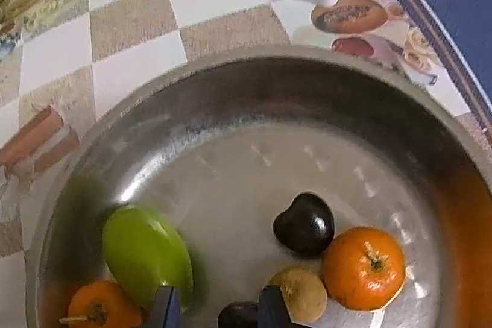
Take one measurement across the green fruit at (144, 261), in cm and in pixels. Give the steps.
Real size ~ 3.6 cm
Opposite edges: (114, 278), (183, 241)
Apparent size = sqrt((183 - 114)**2 + (278 - 241)**2) = 78 px
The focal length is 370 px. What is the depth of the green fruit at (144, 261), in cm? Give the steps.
Depth = focal length * real size / apparent size = 370 * 3.6 / 78 = 17.1 cm
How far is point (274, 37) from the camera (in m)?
0.215
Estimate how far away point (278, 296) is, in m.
0.111
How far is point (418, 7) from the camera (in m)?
0.200
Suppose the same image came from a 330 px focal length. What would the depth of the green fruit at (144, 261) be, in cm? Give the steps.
Depth = focal length * real size / apparent size = 330 * 3.6 / 78 = 15.2 cm
